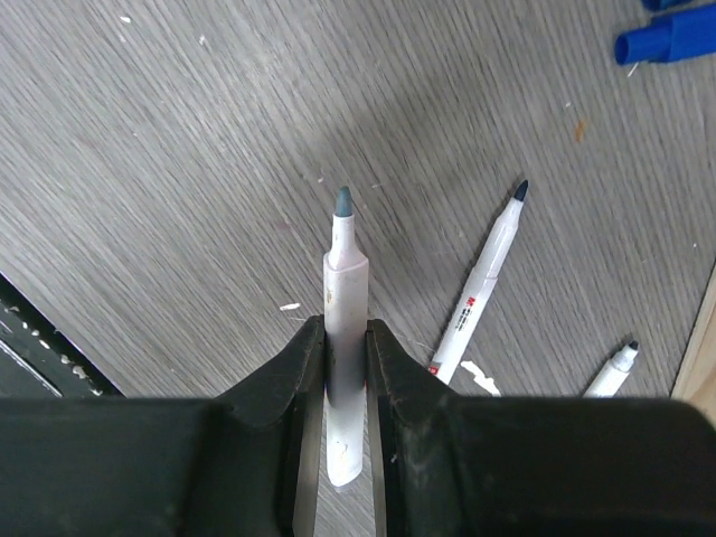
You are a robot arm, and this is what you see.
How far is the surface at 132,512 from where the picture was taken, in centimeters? Around 2.9 centimeters.
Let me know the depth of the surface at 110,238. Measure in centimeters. Around 16.7 centimeters.
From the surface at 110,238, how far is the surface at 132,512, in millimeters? Around 161 millimeters.
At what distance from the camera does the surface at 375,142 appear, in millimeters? Around 148 millimeters.
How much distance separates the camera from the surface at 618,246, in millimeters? Around 163 millimeters.
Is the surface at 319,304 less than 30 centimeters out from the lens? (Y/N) Y.
